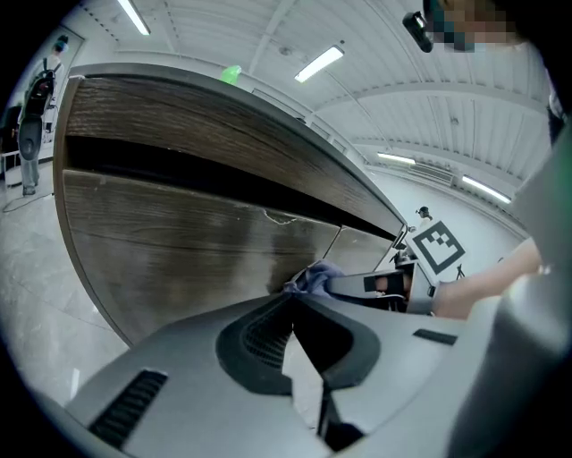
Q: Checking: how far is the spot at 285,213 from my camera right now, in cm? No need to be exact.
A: I'd say 16cm.
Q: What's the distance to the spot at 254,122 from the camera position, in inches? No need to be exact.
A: About 4in from the camera.
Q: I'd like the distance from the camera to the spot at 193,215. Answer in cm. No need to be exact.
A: I'd estimate 11cm.
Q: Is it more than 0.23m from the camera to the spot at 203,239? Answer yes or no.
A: no
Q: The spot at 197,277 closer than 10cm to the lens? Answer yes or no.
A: no
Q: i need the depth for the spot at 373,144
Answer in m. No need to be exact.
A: I'd say 3.19m.
